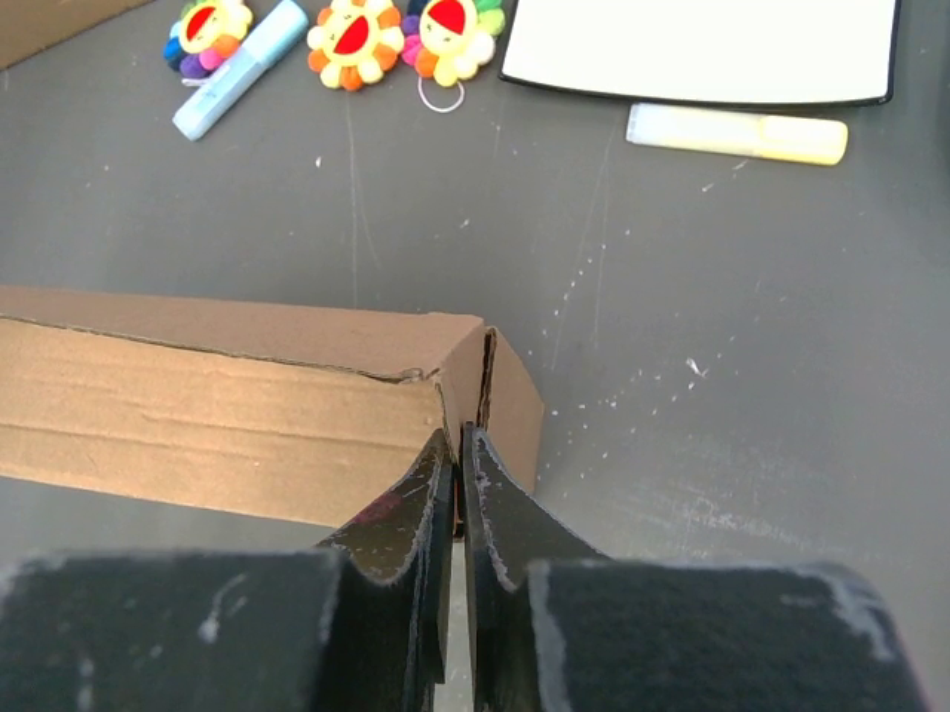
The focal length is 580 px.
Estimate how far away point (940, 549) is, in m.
0.28
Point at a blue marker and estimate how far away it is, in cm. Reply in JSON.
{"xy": [282, 28], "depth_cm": 39.2}
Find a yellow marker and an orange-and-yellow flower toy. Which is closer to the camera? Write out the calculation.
Yellow marker: at (796, 140), depth ≈ 31.5 cm
Orange-and-yellow flower toy: at (358, 40), depth ≈ 37.5 cm
Compare the depths: 31.5 < 37.5
Closer: yellow marker
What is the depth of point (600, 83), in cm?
33.9
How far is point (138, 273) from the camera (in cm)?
40.2
